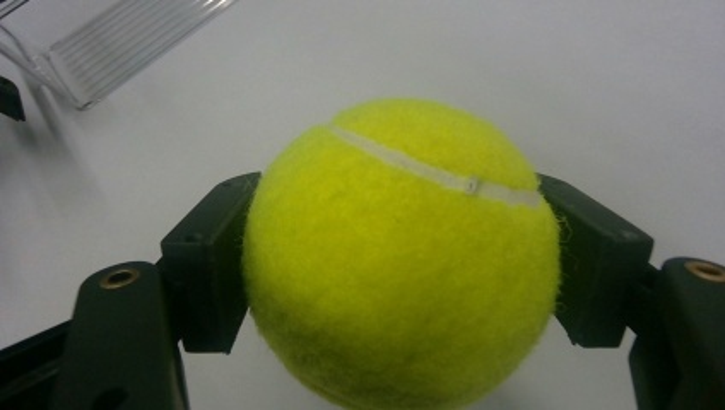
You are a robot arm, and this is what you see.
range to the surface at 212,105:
25.1 cm
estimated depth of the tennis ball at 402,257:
6.3 cm
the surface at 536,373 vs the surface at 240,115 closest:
The surface at 536,373
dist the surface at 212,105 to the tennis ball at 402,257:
23.0 cm
